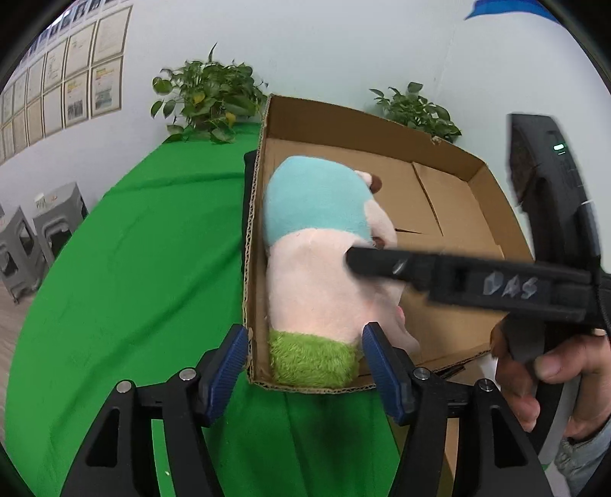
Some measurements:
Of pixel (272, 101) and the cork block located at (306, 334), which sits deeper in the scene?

Not in this picture.

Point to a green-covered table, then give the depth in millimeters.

(134, 268), 236 millimetres

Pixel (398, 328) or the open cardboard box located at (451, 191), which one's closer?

pixel (398, 328)

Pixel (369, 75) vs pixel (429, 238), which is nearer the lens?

pixel (429, 238)

